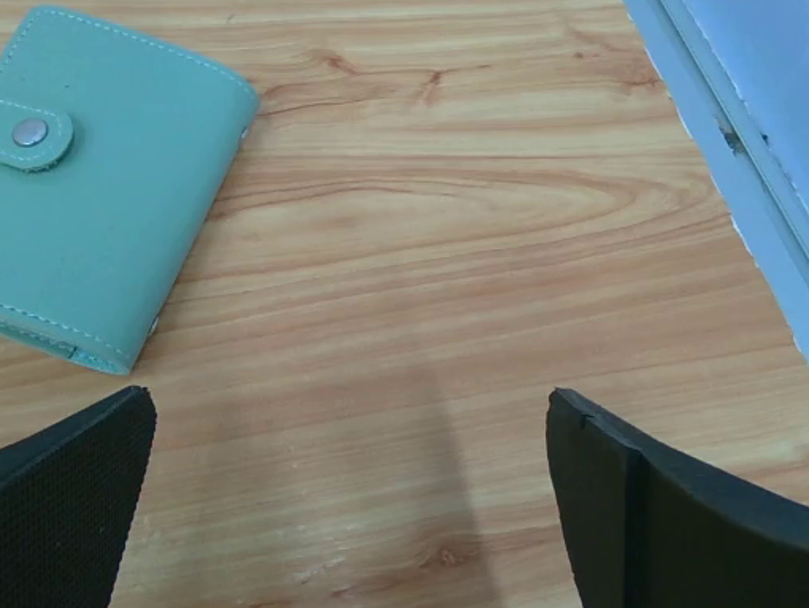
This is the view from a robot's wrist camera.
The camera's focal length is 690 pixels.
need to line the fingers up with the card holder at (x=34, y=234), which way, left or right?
left
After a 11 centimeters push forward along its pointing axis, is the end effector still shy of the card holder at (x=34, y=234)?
no
